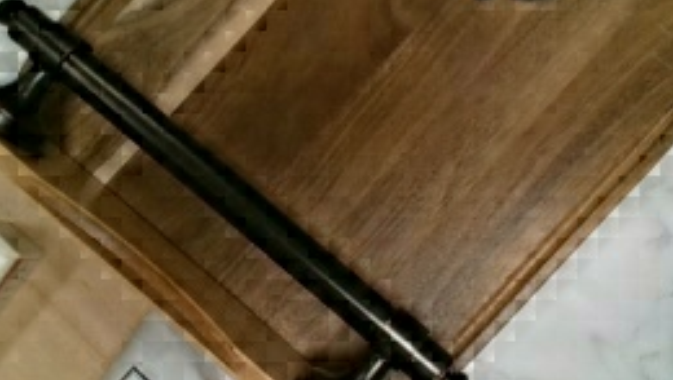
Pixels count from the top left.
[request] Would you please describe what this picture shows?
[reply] It shows a close view of a brown wooden board or tray with a black bar handle across it, lying on a pale, marbled surface with a tan area at the lower left.
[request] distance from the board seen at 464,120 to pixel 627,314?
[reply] Taking depth into account, the board seen at 464,120 and pixel 627,314 are 0.144 m apart.
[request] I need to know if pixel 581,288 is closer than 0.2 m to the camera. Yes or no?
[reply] no
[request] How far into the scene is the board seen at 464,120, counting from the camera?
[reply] In this image, the depth of the board seen at 464,120 is roughly 0.450 m.
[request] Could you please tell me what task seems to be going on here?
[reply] No task is clearly under way; a wooden board or tray with a black bar handle is simply resting on a pale surface.
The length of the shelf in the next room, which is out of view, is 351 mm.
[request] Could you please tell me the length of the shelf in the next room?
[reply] 351 mm
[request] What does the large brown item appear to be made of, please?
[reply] It appears to be made of wood, with a visible grain.
